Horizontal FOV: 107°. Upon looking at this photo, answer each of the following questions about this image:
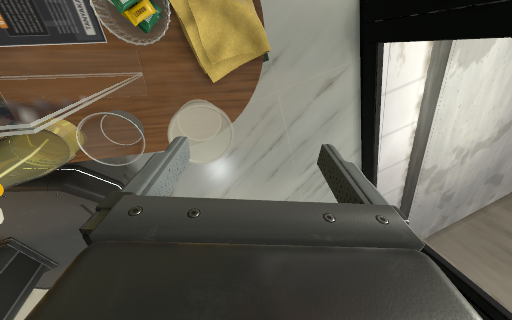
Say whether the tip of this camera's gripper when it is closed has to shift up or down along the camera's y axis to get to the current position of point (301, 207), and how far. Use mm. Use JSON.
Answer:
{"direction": "down", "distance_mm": 27}

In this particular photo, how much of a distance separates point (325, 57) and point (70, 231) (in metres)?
1.230

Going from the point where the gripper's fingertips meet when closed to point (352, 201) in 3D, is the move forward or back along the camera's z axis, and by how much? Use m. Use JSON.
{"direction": "back", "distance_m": 0.053}

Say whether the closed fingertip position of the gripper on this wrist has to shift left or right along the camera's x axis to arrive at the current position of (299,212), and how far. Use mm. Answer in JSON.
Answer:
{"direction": "right", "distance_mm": 17}

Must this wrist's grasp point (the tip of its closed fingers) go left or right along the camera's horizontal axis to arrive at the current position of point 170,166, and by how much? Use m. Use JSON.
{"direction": "left", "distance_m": 0.054}

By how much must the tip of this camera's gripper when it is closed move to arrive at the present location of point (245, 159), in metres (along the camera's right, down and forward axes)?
(-0.056, 0.005, 0.868)

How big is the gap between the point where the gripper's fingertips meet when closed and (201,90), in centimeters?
28.6

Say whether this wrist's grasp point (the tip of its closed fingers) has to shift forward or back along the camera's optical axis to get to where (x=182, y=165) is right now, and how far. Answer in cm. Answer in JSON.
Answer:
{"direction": "back", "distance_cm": 1.9}

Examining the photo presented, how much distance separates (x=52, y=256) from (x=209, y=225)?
0.986 m

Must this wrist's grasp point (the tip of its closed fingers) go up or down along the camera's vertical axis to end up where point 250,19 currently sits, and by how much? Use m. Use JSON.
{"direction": "up", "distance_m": 0.236}

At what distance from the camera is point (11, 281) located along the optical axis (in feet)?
1.856

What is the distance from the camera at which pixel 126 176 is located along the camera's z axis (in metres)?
0.782

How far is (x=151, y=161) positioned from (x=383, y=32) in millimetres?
1040

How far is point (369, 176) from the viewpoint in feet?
4.319

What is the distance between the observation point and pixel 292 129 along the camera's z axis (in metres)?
1.030

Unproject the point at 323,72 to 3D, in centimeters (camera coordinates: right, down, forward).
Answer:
(32.9, -42.6, 92.8)

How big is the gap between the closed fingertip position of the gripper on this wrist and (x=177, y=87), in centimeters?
29.4

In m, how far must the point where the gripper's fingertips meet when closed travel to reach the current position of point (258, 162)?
0.903

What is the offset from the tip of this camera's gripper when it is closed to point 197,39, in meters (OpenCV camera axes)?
(-0.103, -0.205, 0.173)

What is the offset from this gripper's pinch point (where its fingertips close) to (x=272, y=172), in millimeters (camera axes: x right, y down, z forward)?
(99, 82, 967)
